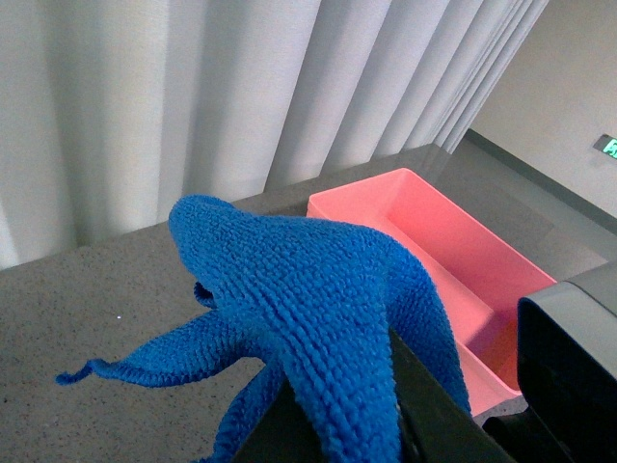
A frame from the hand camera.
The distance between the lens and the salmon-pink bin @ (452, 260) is 639 mm.
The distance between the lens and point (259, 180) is 639 mm.
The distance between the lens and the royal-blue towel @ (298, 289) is 76 mm.
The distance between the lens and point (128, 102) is 403 mm.
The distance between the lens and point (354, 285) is 79 mm.
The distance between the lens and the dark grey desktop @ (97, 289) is 450 mm.
